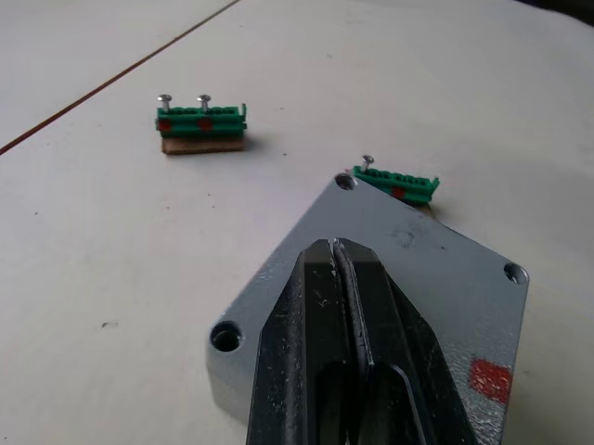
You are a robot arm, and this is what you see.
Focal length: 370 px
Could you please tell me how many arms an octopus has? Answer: An octopus has eight arms.
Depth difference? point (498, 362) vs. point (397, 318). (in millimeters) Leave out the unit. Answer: 35
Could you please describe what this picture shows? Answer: A black gripper is positioned over a grey metal block on a pale surface, with green plastic pieces holding screws behind it.
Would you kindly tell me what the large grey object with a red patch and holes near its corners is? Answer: It appears to be a grey metal block or housing.
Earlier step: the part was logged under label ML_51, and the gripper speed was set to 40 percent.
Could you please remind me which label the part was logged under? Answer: The part was logged under label ML_51.
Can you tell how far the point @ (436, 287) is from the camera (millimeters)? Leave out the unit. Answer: 113
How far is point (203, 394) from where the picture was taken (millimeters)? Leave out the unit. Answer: 131
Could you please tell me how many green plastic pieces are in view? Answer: Two green pieces.
